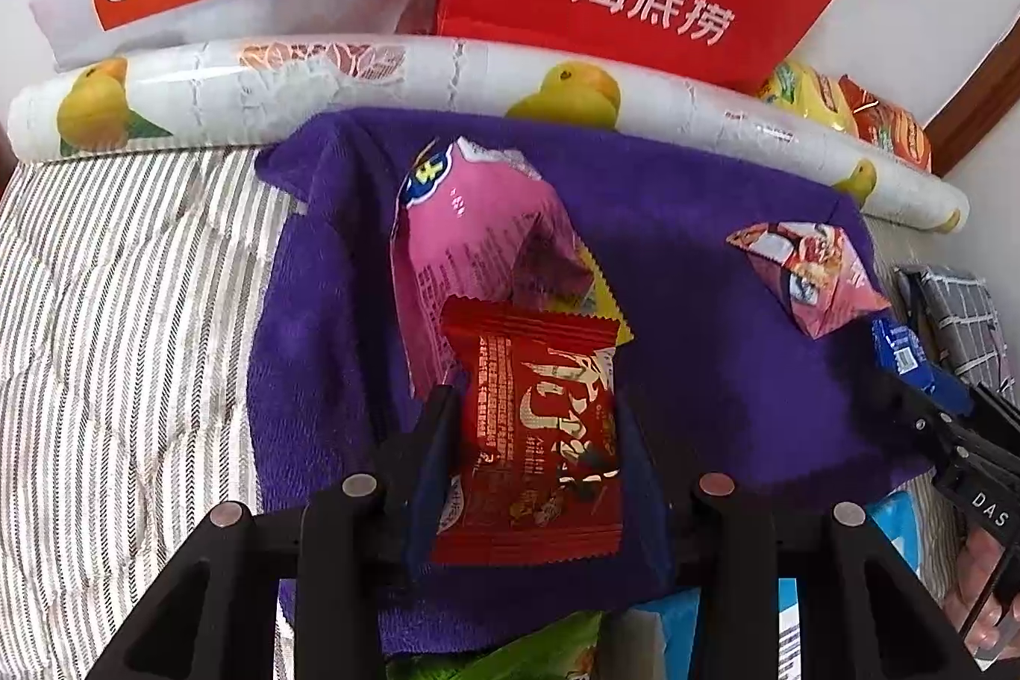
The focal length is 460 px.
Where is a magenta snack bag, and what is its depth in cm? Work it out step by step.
Position in the image: (483, 229)
Opposite edges: (395, 293), (554, 190)
Size in the image = sqrt((554 - 395)^2 + (293 - 190)^2) = 189 px
Real size: about 6.5 cm
Distance from the camera = focal length * real size / size in the image = 460 * 6.5 / 189 = 15.8 cm
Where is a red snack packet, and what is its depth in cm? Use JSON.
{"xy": [533, 495], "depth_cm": 10.2}
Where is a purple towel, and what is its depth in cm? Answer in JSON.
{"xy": [765, 404], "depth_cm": 21.4}
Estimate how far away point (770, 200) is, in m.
0.269
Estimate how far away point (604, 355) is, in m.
0.125
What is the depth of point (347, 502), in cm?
6.8
